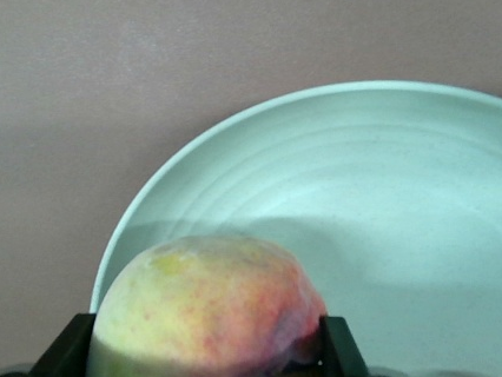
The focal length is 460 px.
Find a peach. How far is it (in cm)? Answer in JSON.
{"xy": [205, 317], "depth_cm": 12.2}
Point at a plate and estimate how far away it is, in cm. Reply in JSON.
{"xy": [448, 215], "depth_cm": 17.8}
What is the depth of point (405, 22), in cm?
17.3
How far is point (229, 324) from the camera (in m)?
0.122
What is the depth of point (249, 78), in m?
0.190
